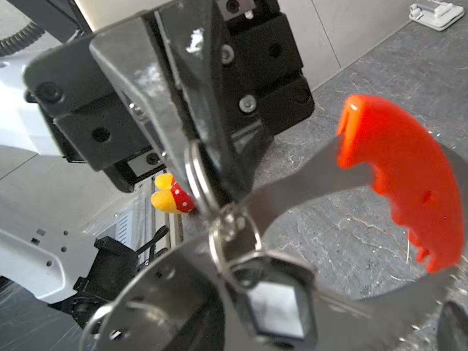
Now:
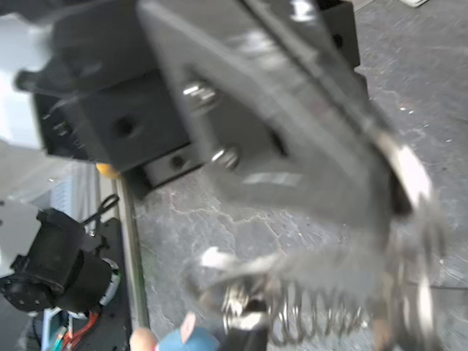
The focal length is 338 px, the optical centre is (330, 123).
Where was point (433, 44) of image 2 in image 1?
[460, 66]
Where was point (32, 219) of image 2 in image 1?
[90, 246]
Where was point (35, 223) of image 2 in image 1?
[93, 249]
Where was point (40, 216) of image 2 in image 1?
[97, 243]
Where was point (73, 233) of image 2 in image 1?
[128, 259]
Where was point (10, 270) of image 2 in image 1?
[73, 291]
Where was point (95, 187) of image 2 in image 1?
[151, 220]
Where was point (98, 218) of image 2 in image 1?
[152, 246]
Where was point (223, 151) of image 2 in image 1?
moved
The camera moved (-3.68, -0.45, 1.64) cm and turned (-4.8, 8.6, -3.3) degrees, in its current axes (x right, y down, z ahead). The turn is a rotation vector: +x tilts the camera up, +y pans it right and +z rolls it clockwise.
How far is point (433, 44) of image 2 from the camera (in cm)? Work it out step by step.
Same point in image 1: (460, 66)
Lens distortion: small, but non-square pixels can throw off triangulation
Estimated depth ≈ 59.4 cm
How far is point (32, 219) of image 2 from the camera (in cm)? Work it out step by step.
Same point in image 1: (90, 246)
Lens distortion: small, but non-square pixels can throw off triangulation
Estimated depth ≈ 35.9 cm
